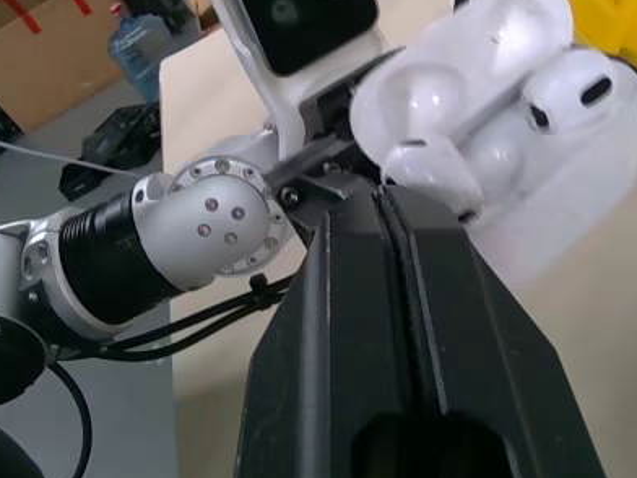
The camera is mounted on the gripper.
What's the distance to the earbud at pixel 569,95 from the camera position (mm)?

Around 121 millimetres.

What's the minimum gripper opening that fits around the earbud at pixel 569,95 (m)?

0.017 metres wide.

